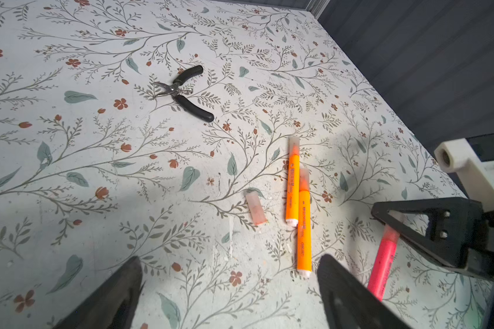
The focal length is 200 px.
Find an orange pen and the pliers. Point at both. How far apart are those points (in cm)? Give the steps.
Orange pen: pixel (304, 227), depth ≈ 24.7 cm
Pliers: pixel (172, 90), depth ≈ 27.9 cm
Difference across the image ≈ 24.4 cm
Depth difference = 27.9 − 24.7 = 3.2 cm
Distance = √(difference across the image² + depth difference²) = √(24.4² + 3.2²) = 24.6 cm
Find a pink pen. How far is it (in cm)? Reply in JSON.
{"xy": [388, 245], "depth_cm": 23.5}
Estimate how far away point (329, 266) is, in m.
0.084
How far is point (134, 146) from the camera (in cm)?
23.3
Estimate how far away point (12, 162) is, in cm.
18.6
